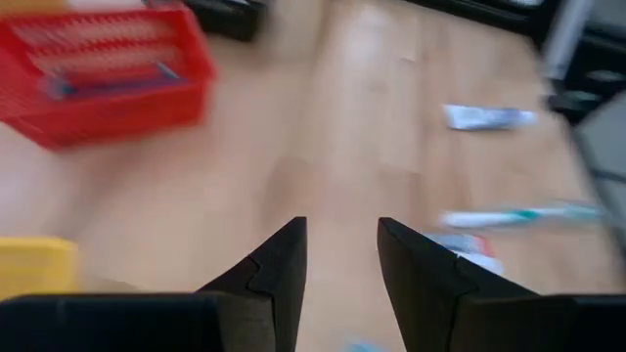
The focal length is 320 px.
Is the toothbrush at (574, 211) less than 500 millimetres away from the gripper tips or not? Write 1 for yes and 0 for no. 1
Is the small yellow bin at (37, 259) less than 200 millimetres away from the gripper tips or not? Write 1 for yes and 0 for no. 1
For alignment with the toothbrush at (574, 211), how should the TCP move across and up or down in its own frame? right: 246 millimetres and down: 81 millimetres
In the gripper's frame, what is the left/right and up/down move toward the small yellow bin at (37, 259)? left: 161 millimetres and down: 43 millimetres
